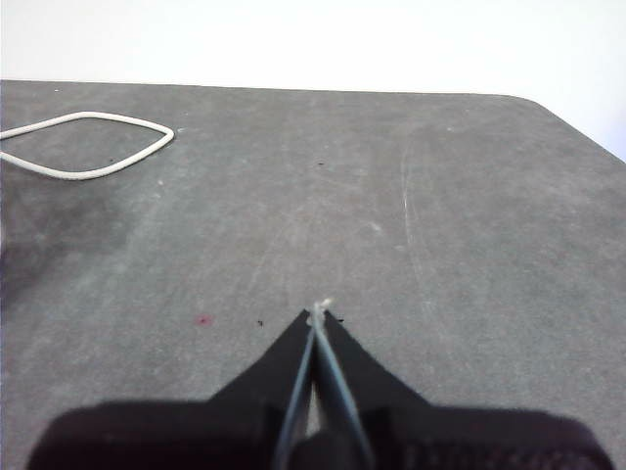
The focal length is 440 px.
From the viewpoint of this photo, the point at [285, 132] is 574 millimeters away.
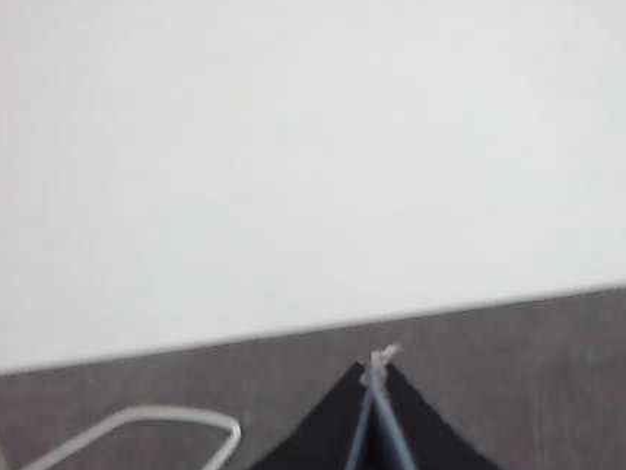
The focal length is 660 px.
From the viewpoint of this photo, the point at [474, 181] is 783 millimeters away.
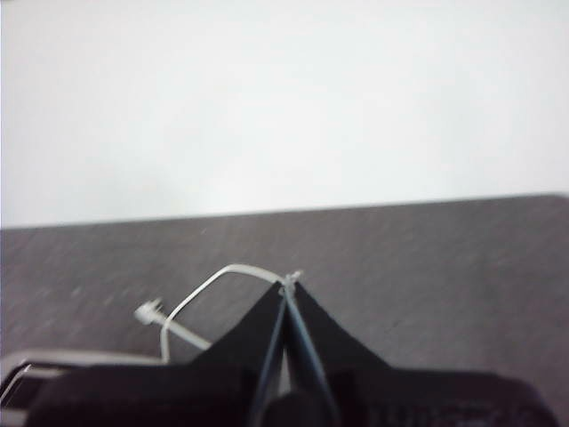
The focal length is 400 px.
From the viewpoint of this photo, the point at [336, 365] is 80 millimeters away.
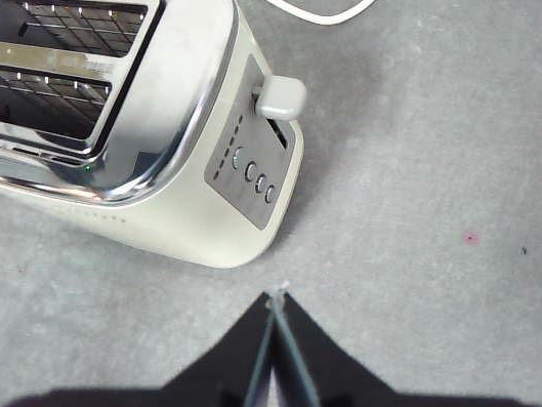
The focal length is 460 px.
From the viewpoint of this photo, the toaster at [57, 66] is 284 millimeters away.
